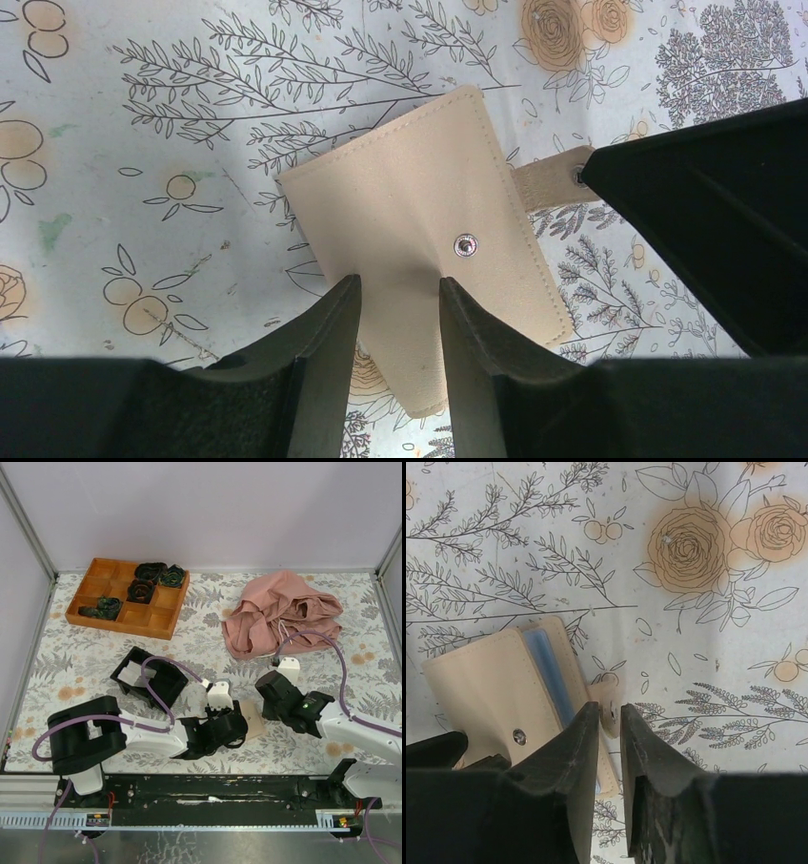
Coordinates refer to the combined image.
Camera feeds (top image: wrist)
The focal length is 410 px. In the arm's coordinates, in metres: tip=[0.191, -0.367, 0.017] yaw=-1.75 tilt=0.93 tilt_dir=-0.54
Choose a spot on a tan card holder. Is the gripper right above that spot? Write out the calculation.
Tan card holder: at (410, 201)
Spot straight below the gripper: (399, 284)
Gap right in the picture ≈ 0.003 m
Gap up in the picture ≈ 0.030 m
Picture right, in the arm's axes = (cos(yaw), sin(yaw)) = (cos(-1.75), sin(-1.75)) = (-0.178, -0.984)
Picture up, in the arm's axes = (-sin(yaw), cos(yaw)) = (0.984, -0.178)
Move = gap right × picture right + gap up × picture up = 0.003 × (-0.178, -0.984) + 0.030 × (0.984, -0.178) = (0.029, -0.008) m
New position = tip + move = (0.191, -0.367) + (0.029, -0.008) = (0.220, -0.375) m
Length of the move = √(0.029² + (-0.008)²) = 0.030 m
Lined up (within 0.02 m)? 0.030 ≥ 0.02, so no
